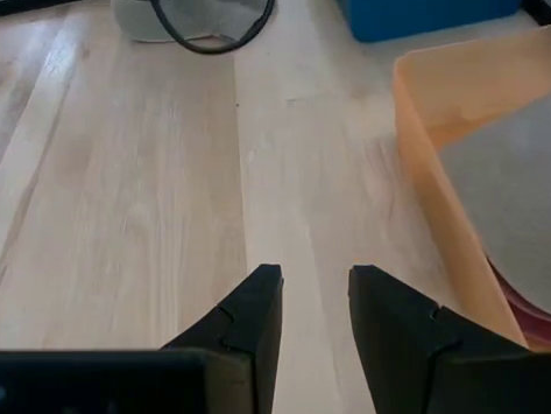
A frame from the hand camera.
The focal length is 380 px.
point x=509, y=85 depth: 28 cm.
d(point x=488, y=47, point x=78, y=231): 33 cm.
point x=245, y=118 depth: 35 cm.
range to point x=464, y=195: 19 cm.
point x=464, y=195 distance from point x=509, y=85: 15 cm.
